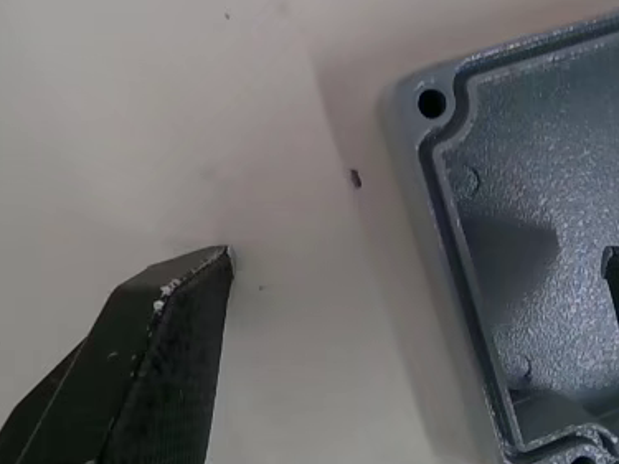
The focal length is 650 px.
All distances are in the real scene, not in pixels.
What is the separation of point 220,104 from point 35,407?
53mm

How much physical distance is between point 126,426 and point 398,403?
56mm

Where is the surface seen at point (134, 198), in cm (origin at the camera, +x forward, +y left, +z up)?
(10.1, 2.6, 0.5)

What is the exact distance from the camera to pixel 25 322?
102 mm

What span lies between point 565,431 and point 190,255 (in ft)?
0.210

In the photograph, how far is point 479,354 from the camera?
9.6 cm

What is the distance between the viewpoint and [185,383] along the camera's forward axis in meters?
0.079

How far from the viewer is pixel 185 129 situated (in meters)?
0.101

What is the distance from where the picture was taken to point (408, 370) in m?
0.108

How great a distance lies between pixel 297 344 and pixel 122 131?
43mm

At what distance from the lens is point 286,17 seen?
10.1 centimetres

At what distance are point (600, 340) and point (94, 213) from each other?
0.086 meters

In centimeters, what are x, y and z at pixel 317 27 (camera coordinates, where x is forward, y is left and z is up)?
(10.2, -0.1, 3.2)

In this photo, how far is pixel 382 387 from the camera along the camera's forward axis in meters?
0.107

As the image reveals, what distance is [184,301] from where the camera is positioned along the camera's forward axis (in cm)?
8.2

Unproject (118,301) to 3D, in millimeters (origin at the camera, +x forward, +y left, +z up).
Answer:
(81, 23, -8)

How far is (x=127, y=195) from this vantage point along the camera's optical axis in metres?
0.101

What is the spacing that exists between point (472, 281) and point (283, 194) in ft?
0.106
